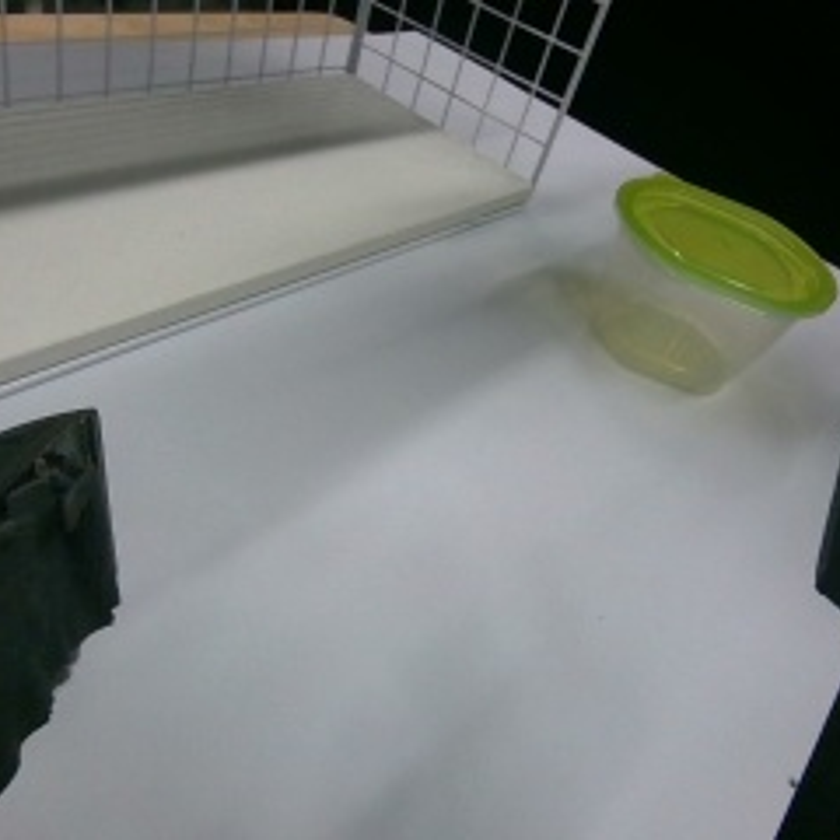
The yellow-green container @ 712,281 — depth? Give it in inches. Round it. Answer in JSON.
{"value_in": 12}
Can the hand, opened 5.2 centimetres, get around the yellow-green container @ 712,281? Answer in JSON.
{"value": false}
